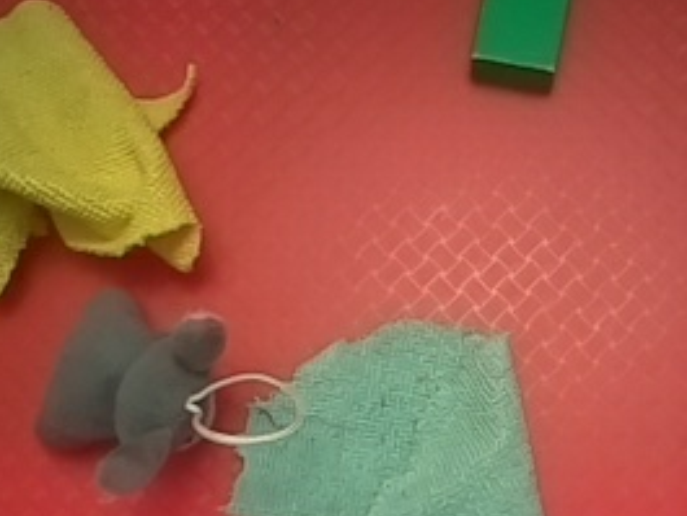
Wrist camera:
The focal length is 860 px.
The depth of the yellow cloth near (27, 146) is 28.9 centimetres.
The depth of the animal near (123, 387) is 25.8 centimetres.
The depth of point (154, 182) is 28.2 centimetres.
